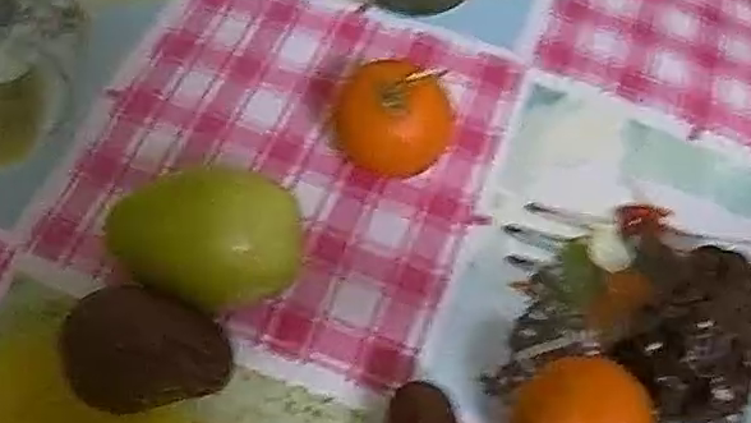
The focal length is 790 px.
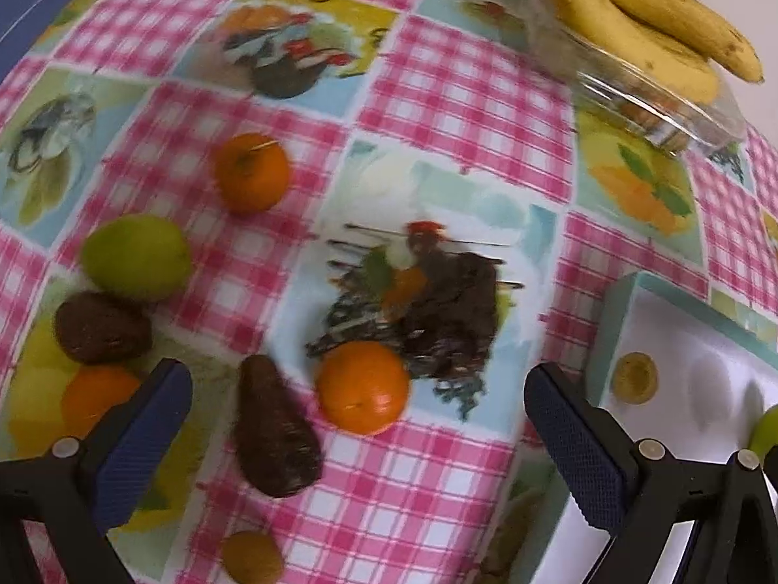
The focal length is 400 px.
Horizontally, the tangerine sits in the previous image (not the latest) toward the right.
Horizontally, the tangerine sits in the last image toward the left.
